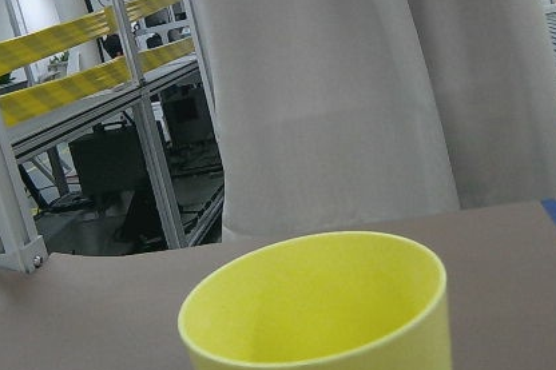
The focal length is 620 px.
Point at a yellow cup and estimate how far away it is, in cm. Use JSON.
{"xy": [316, 331], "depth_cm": 21.3}
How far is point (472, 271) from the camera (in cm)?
35.9
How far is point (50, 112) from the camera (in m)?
1.71
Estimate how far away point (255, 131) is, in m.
1.01
